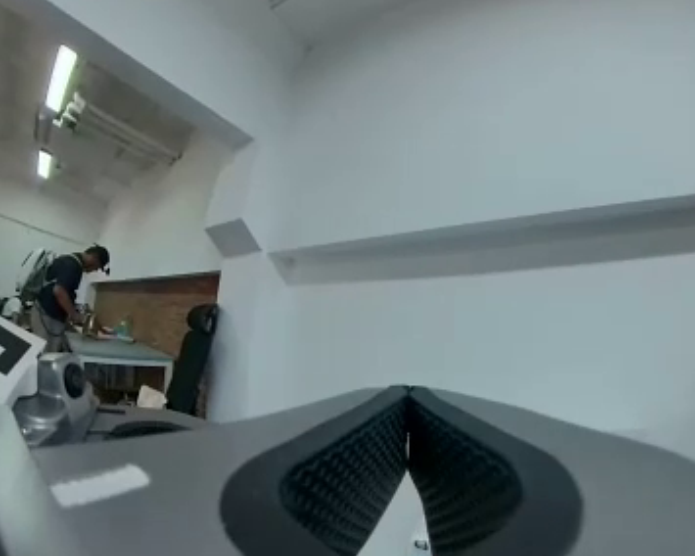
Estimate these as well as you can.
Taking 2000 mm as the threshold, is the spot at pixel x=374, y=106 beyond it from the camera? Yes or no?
No.

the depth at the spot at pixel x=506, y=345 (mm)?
Roughly 974 mm.

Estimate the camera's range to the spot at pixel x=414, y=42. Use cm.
Roughly 134.6 cm.

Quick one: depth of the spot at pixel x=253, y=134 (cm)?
Roughly 171.1 cm.

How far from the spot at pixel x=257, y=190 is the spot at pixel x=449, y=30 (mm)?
Roughly 1393 mm.

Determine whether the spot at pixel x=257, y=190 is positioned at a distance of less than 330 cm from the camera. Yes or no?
Yes.

